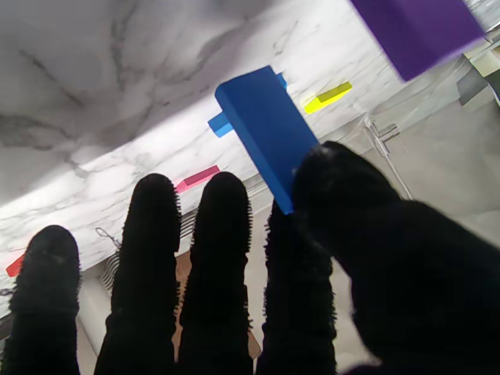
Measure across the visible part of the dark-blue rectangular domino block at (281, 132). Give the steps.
Actual size ≈ 1.9 cm
Endpoints: (248, 153), (304, 119)
Size in pixels = √((304 - 248)² + (153 - 119)²) = 66 px
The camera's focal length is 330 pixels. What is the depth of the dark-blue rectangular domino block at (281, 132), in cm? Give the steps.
Distance = focal length · actual size / size in pixels = 330 · 1.9 / 66 = 9.5 cm
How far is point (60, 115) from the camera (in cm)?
9.2
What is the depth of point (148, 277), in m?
0.094
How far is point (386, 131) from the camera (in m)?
0.850
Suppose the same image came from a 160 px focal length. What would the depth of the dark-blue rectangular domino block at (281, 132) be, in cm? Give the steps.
Distance = focal length · actual size / size in pixels = 160 · 1.9 / 66 = 4.6 cm
